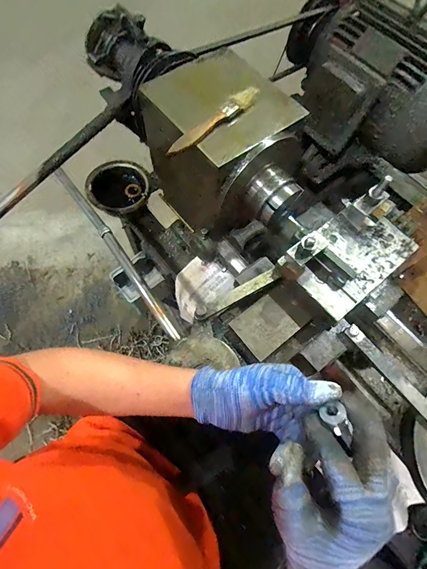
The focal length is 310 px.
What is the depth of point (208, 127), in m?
0.37
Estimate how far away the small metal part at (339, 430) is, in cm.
25.3
